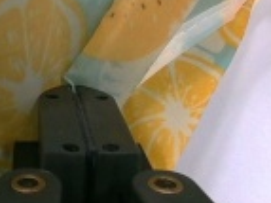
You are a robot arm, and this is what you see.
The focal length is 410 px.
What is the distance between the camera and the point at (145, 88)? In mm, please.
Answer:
Around 137 mm.
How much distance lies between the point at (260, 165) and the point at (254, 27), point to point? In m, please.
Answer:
Around 0.058 m.
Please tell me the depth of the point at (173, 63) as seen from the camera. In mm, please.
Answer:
Around 145 mm.
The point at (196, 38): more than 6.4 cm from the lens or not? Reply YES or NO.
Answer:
YES.
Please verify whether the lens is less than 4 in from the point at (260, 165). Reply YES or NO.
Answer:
NO.
